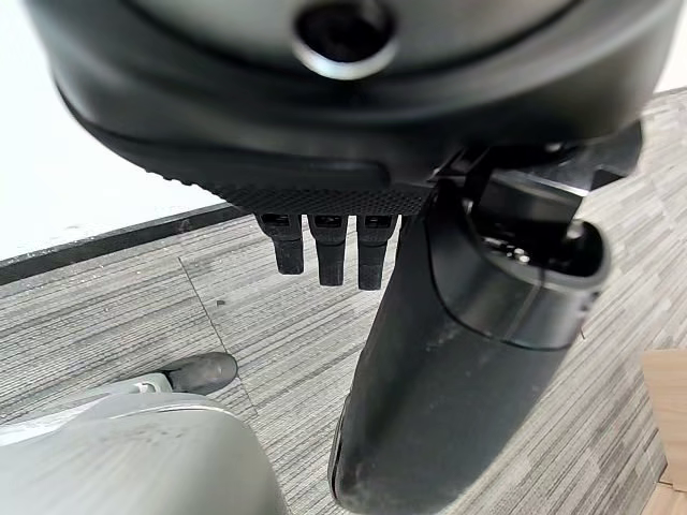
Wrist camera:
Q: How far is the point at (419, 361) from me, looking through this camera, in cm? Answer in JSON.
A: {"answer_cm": 6}
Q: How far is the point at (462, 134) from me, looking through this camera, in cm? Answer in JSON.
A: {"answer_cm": 5}
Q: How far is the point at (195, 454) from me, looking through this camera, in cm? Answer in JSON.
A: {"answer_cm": 14}
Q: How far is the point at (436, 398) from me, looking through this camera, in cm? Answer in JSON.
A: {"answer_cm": 6}
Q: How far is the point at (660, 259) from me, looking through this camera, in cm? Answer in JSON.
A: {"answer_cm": 131}
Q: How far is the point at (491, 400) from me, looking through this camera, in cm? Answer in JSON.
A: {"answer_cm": 6}
